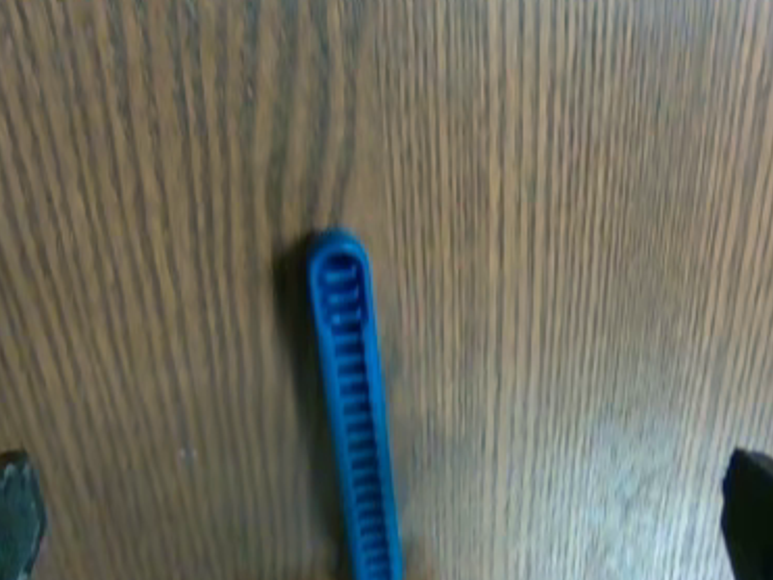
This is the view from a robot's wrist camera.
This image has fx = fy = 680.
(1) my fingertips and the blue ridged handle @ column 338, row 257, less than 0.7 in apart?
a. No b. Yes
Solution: a.
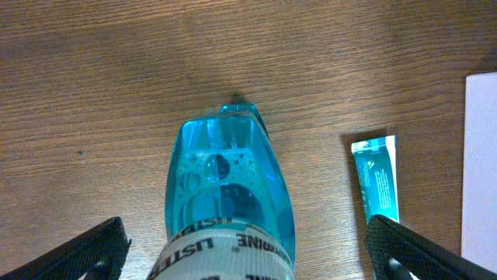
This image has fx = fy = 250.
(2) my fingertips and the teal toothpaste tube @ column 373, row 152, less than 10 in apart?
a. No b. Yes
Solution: b.
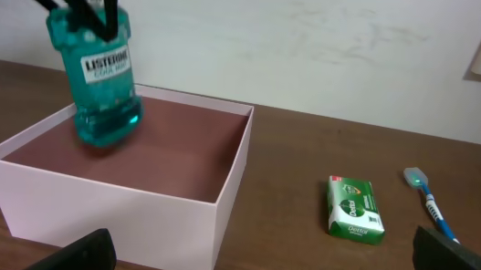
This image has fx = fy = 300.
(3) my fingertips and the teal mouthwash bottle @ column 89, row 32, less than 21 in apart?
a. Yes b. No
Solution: a.
